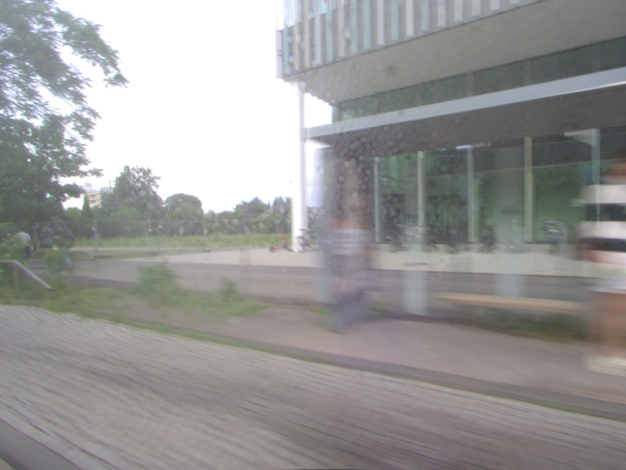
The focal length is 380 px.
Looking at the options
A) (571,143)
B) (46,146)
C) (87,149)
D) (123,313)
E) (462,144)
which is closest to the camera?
(571,143)

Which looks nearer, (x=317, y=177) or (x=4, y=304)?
(x=317, y=177)

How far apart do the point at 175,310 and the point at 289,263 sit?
7.30 metres

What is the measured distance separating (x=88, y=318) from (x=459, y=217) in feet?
20.7

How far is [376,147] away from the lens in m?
5.26

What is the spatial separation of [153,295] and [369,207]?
4956mm

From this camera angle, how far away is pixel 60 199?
101ft

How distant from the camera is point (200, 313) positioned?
21.2ft

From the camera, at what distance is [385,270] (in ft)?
36.1

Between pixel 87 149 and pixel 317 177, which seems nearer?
pixel 317 177

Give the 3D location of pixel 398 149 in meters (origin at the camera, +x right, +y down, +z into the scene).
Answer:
(1.20, -1.14, 5.35)

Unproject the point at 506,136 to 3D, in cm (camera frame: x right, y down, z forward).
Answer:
(238, -116, 468)

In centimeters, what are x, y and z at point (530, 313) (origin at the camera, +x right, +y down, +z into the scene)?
(259, 90, 448)

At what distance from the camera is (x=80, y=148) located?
22.3 meters

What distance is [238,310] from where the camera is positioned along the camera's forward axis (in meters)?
6.26

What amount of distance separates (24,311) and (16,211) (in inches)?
1179

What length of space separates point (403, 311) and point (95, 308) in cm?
572

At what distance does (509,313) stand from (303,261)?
9.68 m

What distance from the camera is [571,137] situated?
177 inches

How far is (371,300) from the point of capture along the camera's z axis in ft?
22.5

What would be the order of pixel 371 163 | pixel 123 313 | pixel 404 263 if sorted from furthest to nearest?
pixel 404 263 > pixel 123 313 > pixel 371 163

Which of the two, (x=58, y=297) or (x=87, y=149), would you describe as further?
(x=87, y=149)

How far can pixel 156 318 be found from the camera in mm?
6405
